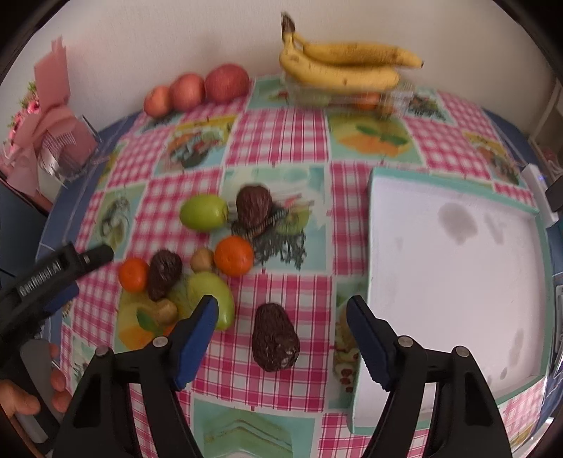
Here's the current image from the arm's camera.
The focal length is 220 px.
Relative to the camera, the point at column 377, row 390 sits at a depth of 0.137 metres.
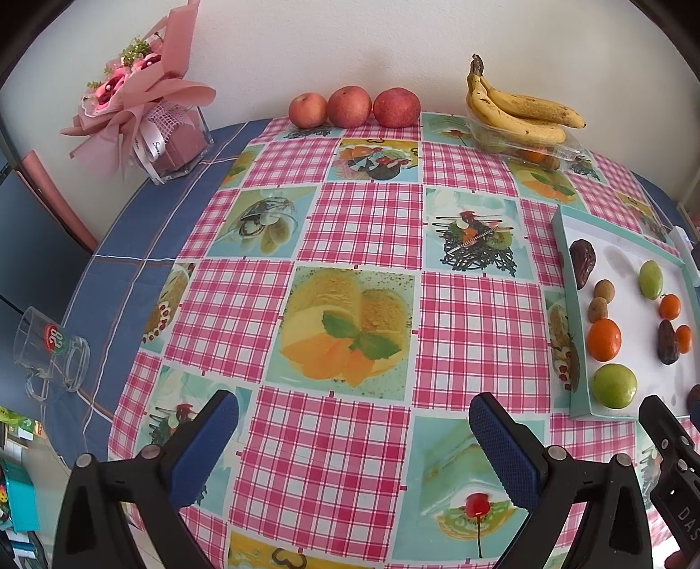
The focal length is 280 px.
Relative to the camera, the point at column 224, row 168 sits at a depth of 0.405 metres.
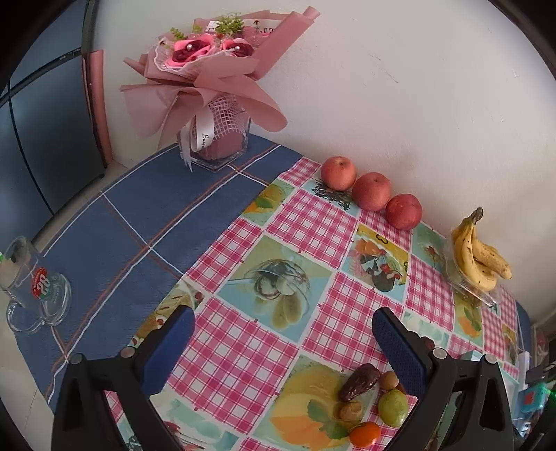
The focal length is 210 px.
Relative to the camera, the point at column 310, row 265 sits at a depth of 0.296 metres.
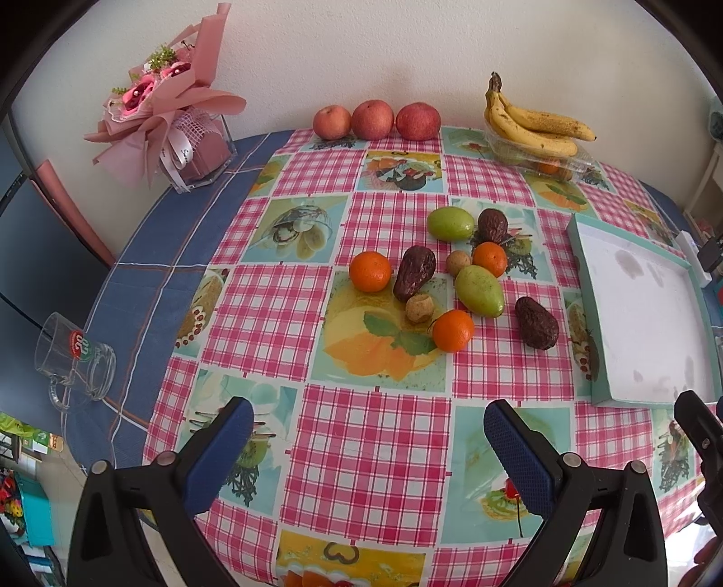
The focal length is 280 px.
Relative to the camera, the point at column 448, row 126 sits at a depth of 0.428 metres.
